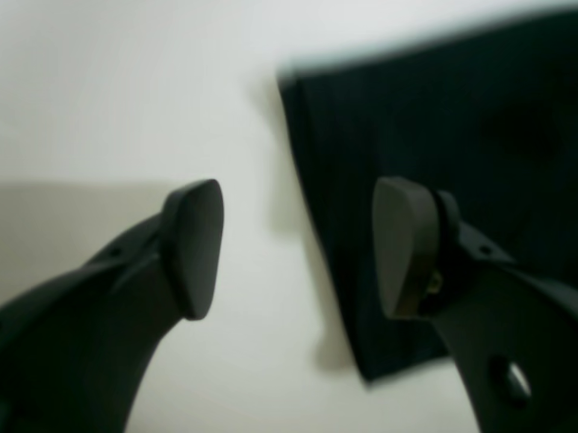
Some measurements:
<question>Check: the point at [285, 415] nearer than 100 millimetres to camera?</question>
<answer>No</answer>
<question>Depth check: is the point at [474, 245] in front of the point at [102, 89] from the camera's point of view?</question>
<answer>Yes</answer>
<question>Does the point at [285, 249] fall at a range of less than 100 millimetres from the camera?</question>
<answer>No</answer>
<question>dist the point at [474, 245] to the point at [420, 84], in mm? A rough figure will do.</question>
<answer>124 millimetres</answer>
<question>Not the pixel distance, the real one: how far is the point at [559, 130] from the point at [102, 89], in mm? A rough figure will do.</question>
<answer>245 millimetres</answer>
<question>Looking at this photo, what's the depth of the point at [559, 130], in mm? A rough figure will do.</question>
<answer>170 millimetres</answer>
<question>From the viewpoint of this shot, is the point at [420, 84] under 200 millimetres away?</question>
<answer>Yes</answer>
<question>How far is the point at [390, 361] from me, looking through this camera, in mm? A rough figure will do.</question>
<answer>189 millimetres</answer>
